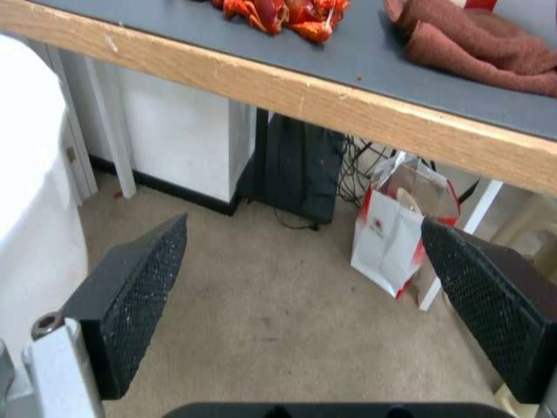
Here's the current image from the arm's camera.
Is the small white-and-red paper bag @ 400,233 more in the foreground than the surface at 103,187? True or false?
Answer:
true
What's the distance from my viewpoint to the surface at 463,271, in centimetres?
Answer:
9.6
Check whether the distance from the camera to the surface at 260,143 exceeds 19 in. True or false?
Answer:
true
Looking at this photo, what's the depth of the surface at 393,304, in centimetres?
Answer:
103.3
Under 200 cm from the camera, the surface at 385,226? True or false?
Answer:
true
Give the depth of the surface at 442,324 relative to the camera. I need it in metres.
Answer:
1.000
